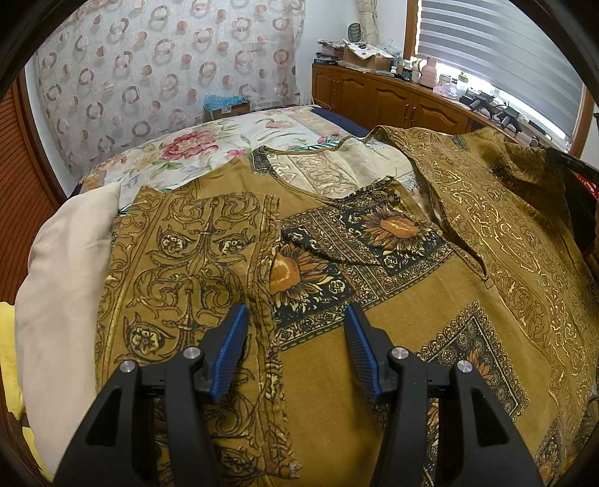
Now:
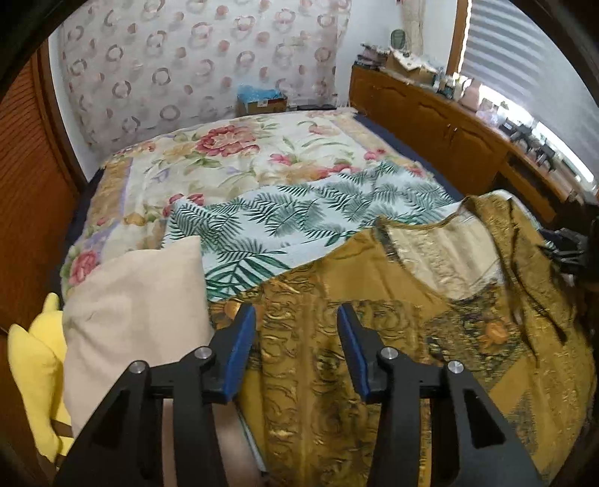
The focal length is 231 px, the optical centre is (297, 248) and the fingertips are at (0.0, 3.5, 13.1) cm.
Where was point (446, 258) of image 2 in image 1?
[334, 170]
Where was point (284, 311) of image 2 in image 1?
[142, 199]
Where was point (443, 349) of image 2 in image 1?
[311, 239]
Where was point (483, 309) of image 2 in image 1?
[376, 205]
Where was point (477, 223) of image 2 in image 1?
[389, 148]
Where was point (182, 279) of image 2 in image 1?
[97, 203]
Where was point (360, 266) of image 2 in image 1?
[227, 179]
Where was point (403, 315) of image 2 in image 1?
[252, 202]
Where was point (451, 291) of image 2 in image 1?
[333, 193]
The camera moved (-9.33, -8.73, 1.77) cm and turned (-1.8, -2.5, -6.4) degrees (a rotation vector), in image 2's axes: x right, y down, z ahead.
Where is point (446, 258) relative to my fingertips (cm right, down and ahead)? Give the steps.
In image 1: (334, 170)
Lens distortion: too large to triangulate
Depth ≈ 19.2 cm
Right of the camera ≈ 14.6 cm
Down from the camera ≈ 1.0 cm
From the fingertips = (right, down, depth) - fingertips = (14.6, 1.0, 19.2) - (0.0, 3.5, 13.1) = (14.6, -2.5, 6.1) cm
Between the fingers? no
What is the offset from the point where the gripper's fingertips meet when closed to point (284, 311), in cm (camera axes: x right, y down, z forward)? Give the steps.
In image 1: (142, 199)
Lens distortion: too large to triangulate
Depth ≈ 13.9 cm
Right of the camera = (x - centre x) * depth / focal length = (284 - 297) * 13.9 / 231 = -0.8 cm
Down from the camera = (y - centre y) * depth / focal length = (311 - 248) * 13.9 / 231 = 3.8 cm
From the fingertips = (right, down, depth) - fingertips = (-0.8, 3.8, 13.9) - (0.0, 3.5, 13.1) = (-0.8, 0.3, 0.8) cm
Between the fingers? maybe
